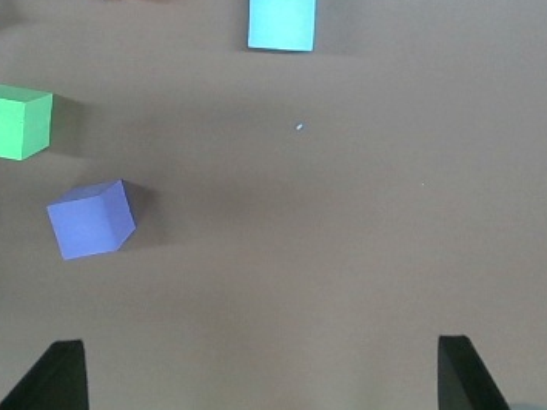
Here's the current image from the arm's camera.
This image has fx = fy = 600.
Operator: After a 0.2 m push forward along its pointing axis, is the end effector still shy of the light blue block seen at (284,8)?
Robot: Yep
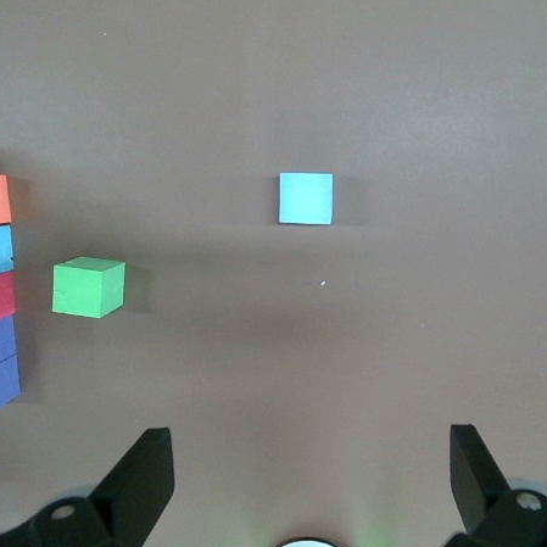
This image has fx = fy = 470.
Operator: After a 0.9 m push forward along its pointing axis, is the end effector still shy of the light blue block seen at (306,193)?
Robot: Nope
